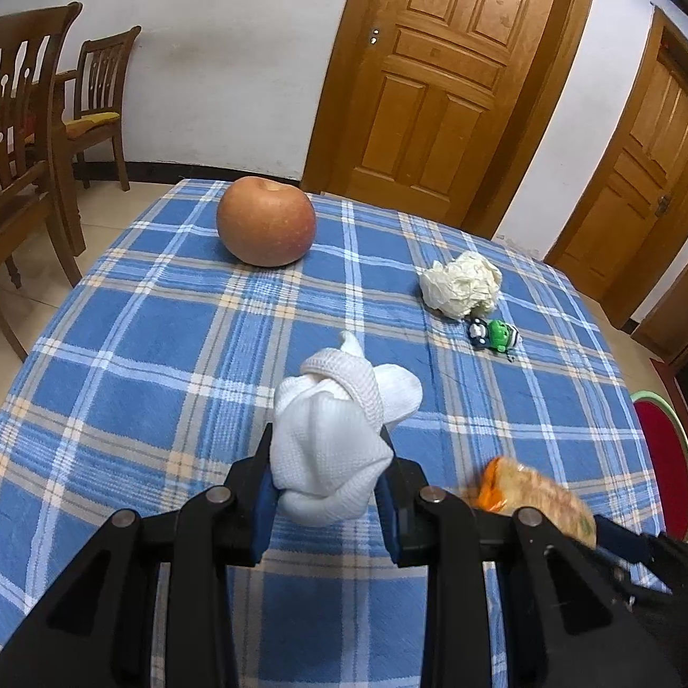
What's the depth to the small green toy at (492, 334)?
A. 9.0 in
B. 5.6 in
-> A.
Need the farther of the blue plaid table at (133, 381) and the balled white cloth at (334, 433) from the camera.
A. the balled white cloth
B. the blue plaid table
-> B.
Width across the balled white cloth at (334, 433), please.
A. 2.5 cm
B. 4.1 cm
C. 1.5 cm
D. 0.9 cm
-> B.
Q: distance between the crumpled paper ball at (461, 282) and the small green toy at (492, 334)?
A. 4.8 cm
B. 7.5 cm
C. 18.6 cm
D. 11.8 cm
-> A.
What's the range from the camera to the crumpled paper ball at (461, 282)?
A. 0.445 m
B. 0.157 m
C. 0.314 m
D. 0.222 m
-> D.
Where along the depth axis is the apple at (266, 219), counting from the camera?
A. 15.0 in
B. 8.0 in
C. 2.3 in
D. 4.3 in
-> B.
